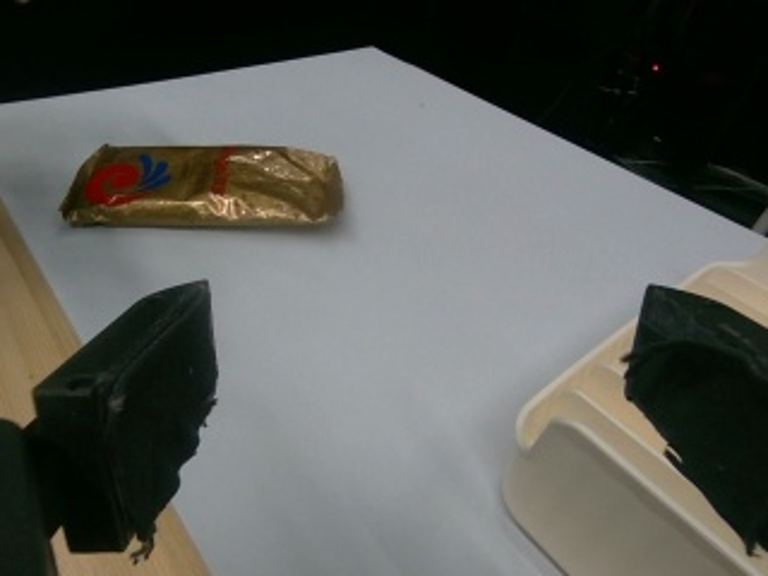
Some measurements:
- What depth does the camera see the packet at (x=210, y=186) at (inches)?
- It's 15 inches away.
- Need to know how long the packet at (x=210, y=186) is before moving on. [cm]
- My estimate is 20 centimetres.
